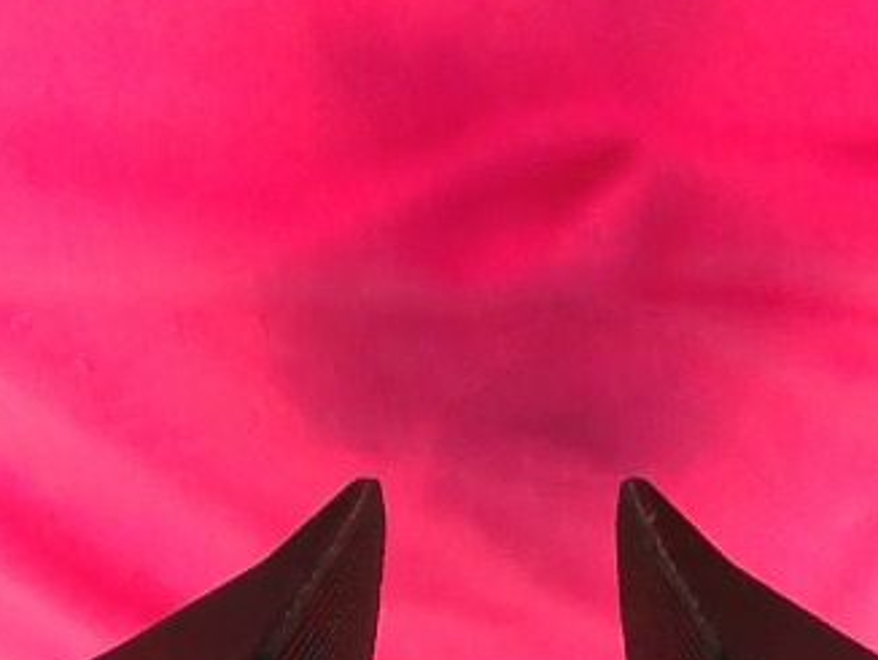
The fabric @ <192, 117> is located 0.065 m from the end effector's fingertips.
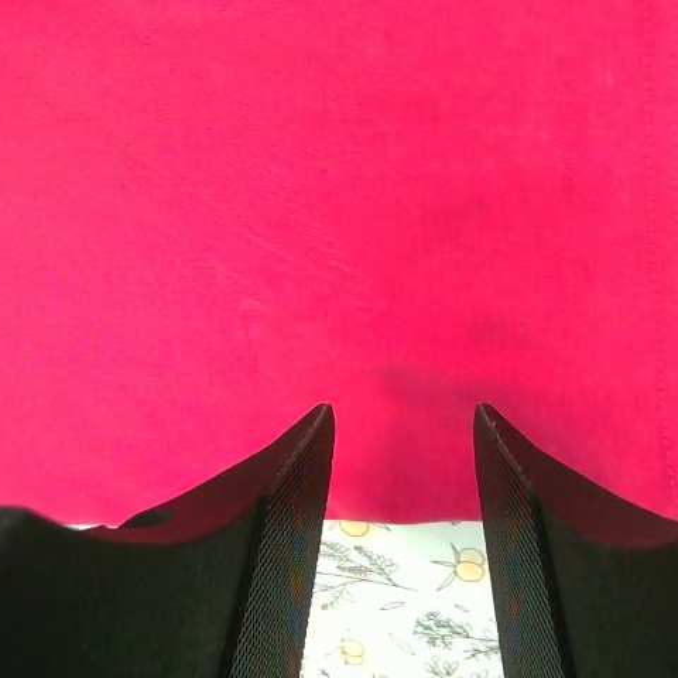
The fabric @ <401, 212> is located 0.069 m from the end effector's fingertips.
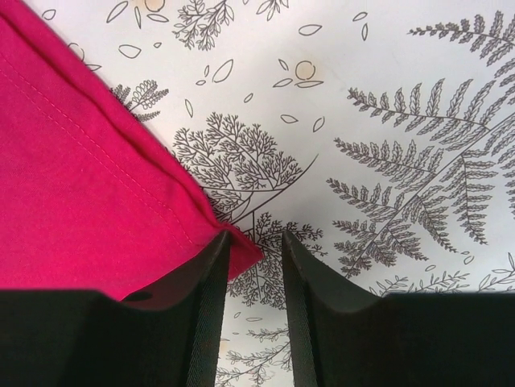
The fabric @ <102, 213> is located 0.078 m from the end effector's fingertips.
